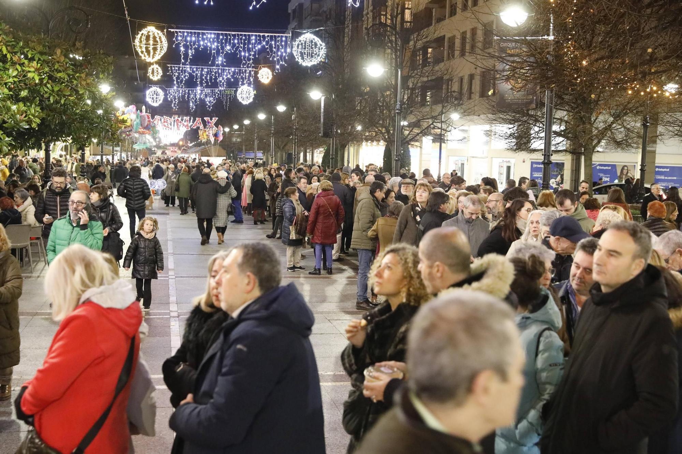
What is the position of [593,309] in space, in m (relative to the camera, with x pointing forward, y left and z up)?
(3.77, -1.29, -0.42)

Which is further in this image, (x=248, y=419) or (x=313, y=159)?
(x=313, y=159)

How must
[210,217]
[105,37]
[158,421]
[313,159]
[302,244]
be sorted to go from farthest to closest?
[313,159], [105,37], [210,217], [302,244], [158,421]

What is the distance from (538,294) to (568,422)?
83 cm

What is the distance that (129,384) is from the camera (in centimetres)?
382

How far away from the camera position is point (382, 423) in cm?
197

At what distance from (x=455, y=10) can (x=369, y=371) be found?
46180mm

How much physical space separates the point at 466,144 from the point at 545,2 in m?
34.8

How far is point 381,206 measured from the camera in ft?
47.3

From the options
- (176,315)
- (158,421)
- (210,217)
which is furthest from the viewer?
(210,217)

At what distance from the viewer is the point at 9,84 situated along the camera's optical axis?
39.4 feet

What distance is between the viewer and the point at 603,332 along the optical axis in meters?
3.58

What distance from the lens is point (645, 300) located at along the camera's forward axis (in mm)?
3531

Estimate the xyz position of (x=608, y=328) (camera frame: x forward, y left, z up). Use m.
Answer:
(3.56, -1.29, -0.49)

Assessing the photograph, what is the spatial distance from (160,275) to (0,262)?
7986 millimetres

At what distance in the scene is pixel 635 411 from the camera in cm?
341

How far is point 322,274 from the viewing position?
588 inches

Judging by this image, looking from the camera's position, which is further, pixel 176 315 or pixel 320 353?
pixel 176 315

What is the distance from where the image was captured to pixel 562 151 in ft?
97.1

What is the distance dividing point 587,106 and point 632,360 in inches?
805

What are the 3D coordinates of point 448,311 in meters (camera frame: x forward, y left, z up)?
(1.84, -0.27, -0.21)

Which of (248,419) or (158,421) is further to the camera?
(158,421)

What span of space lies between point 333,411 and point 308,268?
8825 mm
